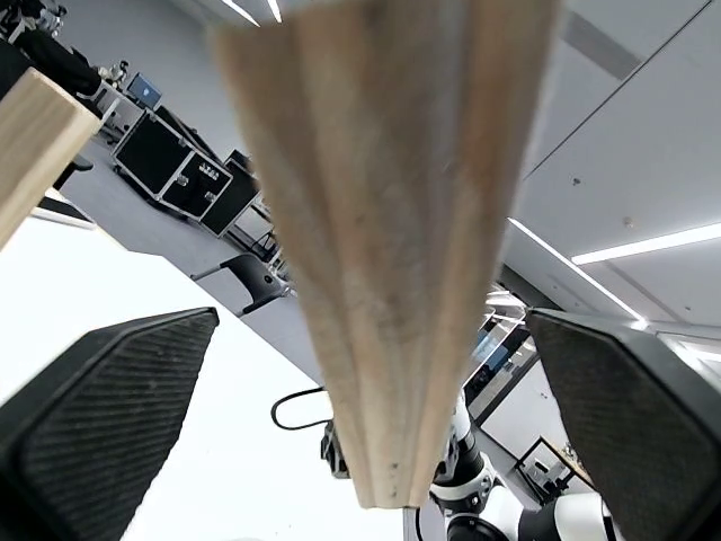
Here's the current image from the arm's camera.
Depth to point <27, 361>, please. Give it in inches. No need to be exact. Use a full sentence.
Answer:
Point <27, 361> sits 12 inches from the camera.
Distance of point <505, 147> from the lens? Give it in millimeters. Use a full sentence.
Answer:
In camera coordinates, point <505, 147> has a depth of 45 millimeters.
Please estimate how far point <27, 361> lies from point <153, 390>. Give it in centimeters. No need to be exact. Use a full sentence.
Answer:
A string stretched from point <27, 361> to point <153, 390> would measure 37 centimeters.
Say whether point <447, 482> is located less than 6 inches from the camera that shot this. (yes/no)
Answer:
No.
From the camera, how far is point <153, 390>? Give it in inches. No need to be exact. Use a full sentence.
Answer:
The distance from the camera to point <153, 390> is 3 inches.
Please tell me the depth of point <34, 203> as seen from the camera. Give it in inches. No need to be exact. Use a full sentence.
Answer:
Along the camera's viewing axis, point <34, 203> is 7 inches out.
